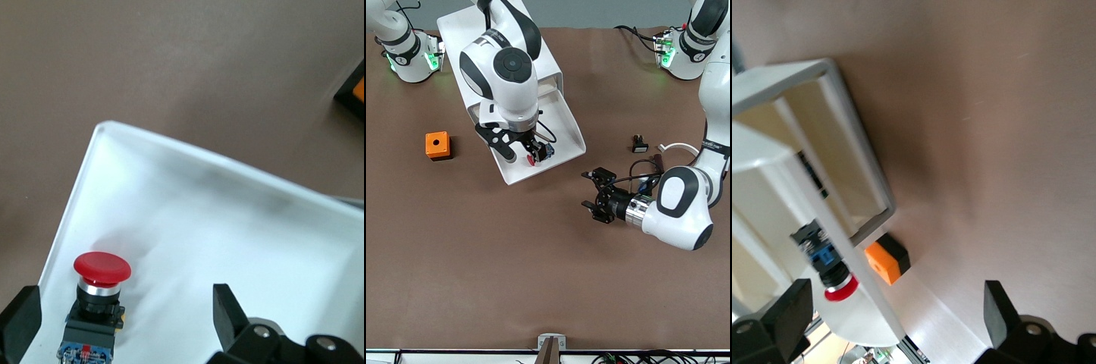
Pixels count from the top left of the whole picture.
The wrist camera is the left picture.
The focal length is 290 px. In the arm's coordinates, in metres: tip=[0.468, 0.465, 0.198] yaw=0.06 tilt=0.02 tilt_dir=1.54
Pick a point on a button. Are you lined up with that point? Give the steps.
Button: at (100, 287)
Going straight down, the gripper lands at: (128, 271)
Error right in the image ≈ -0.018 m
Error up in the image ≈ -0.008 m
Image right, in the arm's axes = (cos(yaw), sin(yaw)) = (cos(0.06), sin(0.06)) = (0.998, 0.060)
Image up, in the arm's axes = (-sin(yaw), cos(yaw)) = (-0.060, 0.998)
Move = error right · image right + error up · image up = -0.018 · (0.998, 0.060) + (-0.008) · (-0.060, 0.998) = (-0.017, -0.009) m
New position = tip + move = (0.468, 0.465) + (-0.017, -0.009) = (0.451, 0.456) m
Length of the move = √((-0.017)² + (-0.009)²) = 0.019 m
Lined up (within 0.02 m)? 0.019 < 0.02, so yes
